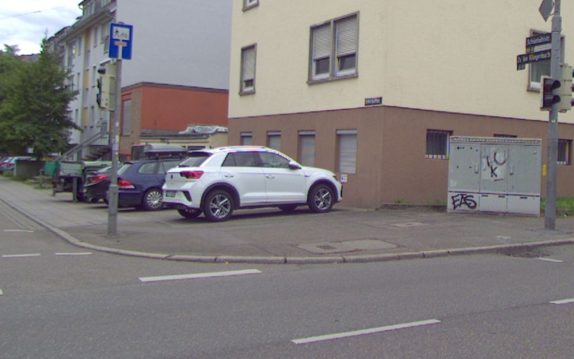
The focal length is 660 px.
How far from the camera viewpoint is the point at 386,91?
51.9ft

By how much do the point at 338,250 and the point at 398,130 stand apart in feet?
23.3

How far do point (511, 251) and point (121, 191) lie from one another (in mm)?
11506

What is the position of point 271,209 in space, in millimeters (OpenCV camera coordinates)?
(-356, 663, 15665)

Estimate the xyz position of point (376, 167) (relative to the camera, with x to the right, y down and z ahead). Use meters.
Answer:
(2.16, -0.27, 15.81)

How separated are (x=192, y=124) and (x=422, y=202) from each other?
17310mm

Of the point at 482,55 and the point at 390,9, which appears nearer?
the point at 390,9

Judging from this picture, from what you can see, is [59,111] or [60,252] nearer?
[60,252]

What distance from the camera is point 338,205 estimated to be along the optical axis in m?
16.1

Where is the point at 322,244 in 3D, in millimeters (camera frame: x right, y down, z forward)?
(535, 928, 9961)

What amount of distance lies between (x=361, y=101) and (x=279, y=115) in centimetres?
469

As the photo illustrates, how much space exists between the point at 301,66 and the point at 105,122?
2655 cm

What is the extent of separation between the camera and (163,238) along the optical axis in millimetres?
10982

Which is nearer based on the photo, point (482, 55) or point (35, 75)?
point (482, 55)

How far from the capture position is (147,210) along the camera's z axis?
55.7ft

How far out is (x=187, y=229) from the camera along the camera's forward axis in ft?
39.9

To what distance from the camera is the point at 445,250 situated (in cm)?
1004

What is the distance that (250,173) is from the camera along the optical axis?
47.9 ft

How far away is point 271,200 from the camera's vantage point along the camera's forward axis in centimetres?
1492

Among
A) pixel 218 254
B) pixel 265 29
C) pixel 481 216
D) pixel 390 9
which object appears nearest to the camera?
pixel 218 254

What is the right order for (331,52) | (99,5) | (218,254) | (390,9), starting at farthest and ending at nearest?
(99,5)
(331,52)
(390,9)
(218,254)

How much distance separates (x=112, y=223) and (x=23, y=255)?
3824 mm

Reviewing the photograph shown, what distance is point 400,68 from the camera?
1593 centimetres
